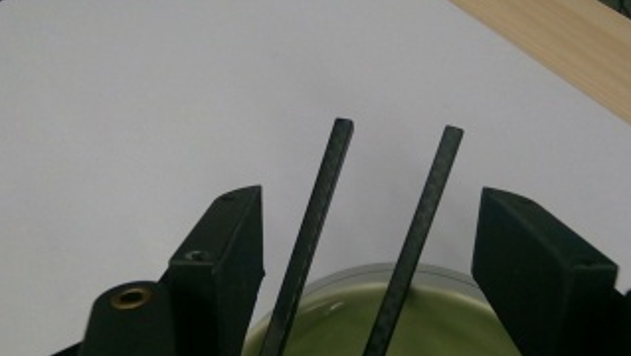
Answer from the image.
Q1. For the spot at pixel <578, 117> and the spot at pixel <473, 313>, which is farther from the camera? Answer in JSON.
A1. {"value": "spot at pixel <578, 117>"}

Q2. Depth to the spot at pixel <313, 119>, please. In cm, please. Answer in JSON.
A2. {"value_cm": 24.2}

Q3. 10 cm — is the spot at pixel <95, 248> closer than that to the camera? Answer in JSON.
A3. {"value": false}

